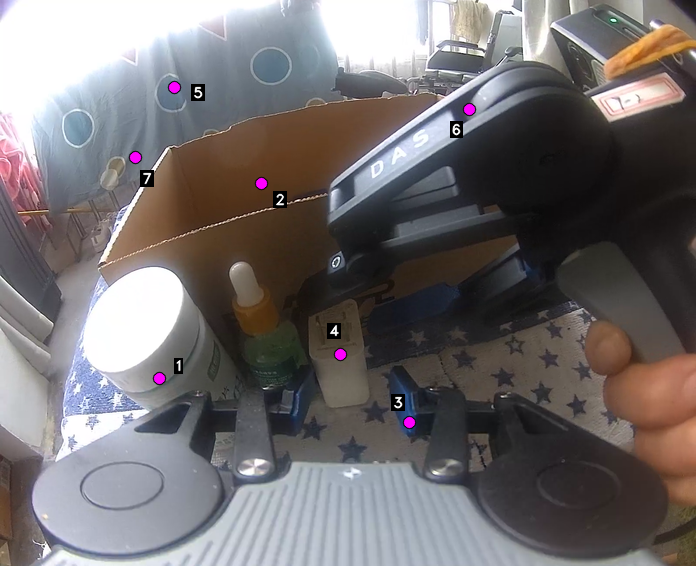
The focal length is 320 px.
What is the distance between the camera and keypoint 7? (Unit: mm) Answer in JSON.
{"estimate_mm": 1352}
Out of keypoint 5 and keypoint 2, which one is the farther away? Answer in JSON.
{"estimate": "keypoint 5"}
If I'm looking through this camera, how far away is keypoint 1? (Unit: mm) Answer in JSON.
{"estimate_mm": 102}
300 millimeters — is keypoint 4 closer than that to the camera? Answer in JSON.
{"estimate": true}
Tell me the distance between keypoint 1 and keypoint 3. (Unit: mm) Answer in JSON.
{"estimate_mm": 90}
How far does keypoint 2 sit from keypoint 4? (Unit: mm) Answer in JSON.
{"estimate_mm": 252}
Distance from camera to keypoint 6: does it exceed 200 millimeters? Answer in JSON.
{"estimate": false}
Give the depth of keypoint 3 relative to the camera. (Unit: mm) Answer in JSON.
{"estimate_mm": 95}
